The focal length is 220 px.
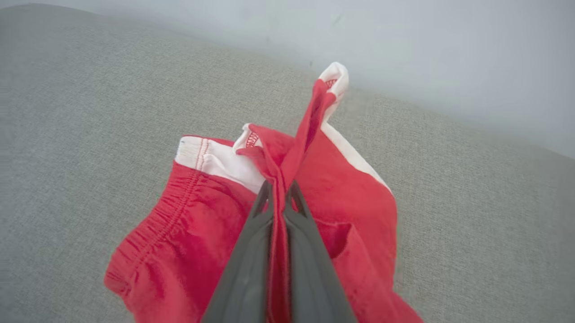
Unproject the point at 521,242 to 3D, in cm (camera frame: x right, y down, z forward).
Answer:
(21.9, 6.0, 19.6)

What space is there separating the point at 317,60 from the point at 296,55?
4.3 cm

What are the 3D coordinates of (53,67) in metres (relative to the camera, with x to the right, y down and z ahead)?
(-0.290, -0.138, 0.252)

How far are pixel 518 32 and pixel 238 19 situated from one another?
0.445m

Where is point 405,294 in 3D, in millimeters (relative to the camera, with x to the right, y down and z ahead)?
(92, 92, 171)

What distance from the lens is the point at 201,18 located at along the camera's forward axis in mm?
431

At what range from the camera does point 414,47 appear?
13.85 inches

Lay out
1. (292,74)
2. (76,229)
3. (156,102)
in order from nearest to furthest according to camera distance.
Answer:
(76,229), (156,102), (292,74)

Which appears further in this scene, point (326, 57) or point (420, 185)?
point (326, 57)

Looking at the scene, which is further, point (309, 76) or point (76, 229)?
point (309, 76)

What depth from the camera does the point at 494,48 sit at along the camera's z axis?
0.311 m

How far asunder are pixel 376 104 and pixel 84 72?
13.79 inches

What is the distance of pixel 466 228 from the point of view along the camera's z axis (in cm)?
19.8

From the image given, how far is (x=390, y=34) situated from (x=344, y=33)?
74 mm

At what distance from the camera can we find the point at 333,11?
34.9cm

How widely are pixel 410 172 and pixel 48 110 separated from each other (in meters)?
0.386

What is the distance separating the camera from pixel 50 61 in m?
0.257

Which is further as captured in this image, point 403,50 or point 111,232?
point 403,50

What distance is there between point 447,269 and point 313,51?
40.5cm

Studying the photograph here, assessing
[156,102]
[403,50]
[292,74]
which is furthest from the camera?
[403,50]

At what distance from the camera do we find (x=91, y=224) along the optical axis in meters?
0.177

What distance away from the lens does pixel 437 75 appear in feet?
1.228

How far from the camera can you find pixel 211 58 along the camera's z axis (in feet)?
0.911
